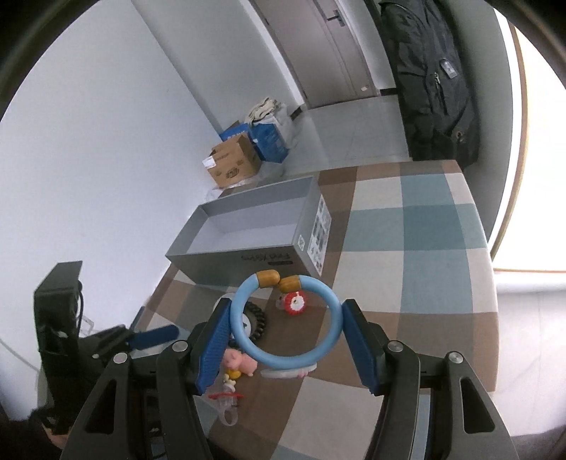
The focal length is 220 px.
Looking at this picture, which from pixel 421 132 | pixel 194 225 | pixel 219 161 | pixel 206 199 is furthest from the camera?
pixel 206 199

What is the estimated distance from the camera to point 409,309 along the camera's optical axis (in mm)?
147

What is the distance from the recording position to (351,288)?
0.605ft

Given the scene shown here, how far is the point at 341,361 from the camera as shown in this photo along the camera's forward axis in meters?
0.14

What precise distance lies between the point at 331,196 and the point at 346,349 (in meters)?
0.20

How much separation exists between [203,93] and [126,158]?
0.72 metres

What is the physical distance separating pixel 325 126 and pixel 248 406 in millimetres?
1897

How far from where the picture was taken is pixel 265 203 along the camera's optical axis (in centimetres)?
26.3

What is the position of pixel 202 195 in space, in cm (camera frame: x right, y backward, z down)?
(-51.5, -119.4, -29.7)

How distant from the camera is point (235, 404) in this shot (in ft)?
0.47

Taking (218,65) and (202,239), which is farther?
(218,65)

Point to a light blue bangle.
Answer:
[328,347]

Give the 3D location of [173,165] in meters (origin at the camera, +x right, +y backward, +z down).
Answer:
(-0.631, -1.011, -0.442)

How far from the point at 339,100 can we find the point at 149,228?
2247 mm

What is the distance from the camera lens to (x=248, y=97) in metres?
1.48

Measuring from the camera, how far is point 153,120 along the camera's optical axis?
0.85m

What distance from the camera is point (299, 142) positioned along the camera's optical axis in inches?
61.93

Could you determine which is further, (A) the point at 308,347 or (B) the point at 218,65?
(B) the point at 218,65
